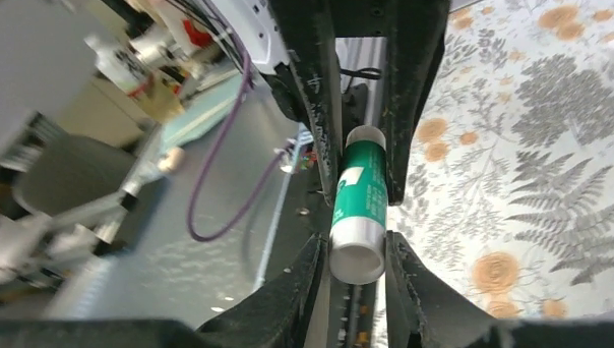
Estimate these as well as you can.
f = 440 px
Q: Estimate the distance between the camera and the spot at (49,252). Answer in mm.
A: Approximately 920 mm
Q: What depth would a depth sensor at the camera report for the spot at (280,186)? Answer in mm.
A: Approximately 628 mm
Q: Compared with the spot at (465,97), is the spot at (472,248) closer to the camera? Write 1 for yes and 0 for no.
A: 1
Q: Please report the distance between the lens and the spot at (403,35). Answer in mm.
A: Approximately 141 mm
Q: depth from camera for the spot at (47,184)
Answer in mm.
A: Approximately 1589 mm
